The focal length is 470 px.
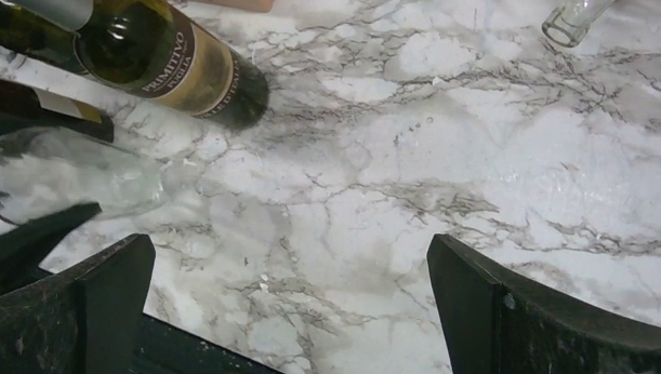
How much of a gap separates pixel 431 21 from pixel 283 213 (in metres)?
0.23

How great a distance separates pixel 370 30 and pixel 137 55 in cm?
23.6

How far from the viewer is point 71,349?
0.10m

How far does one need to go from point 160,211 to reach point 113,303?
425 mm

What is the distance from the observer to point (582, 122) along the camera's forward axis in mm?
401

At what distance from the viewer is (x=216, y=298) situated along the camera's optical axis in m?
0.49

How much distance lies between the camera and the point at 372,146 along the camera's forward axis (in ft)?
1.49

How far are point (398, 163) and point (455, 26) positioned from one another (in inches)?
5.41

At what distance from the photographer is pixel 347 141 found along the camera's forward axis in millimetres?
460

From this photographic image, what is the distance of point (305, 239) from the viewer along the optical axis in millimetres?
465

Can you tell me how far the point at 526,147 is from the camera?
412mm

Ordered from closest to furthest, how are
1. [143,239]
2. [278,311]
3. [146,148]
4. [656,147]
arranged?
1. [143,239]
2. [656,147]
3. [278,311]
4. [146,148]

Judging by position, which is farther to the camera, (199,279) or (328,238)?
(199,279)

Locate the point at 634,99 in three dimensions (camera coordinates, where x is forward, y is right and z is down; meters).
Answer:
(0.391, 0.247, -0.071)

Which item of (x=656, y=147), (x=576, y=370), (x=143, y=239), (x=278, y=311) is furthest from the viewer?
(x=278, y=311)

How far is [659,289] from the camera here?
376 mm

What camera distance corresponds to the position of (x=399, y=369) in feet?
1.41

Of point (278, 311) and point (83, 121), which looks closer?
point (278, 311)

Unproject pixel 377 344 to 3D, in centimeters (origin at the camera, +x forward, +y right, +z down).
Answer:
(43.6, 4.2, 14.5)

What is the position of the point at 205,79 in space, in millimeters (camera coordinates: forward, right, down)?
(372, -101, -86)

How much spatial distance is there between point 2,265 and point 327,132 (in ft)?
0.97

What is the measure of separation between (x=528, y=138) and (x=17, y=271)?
1.306 ft

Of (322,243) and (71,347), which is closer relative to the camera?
(71,347)
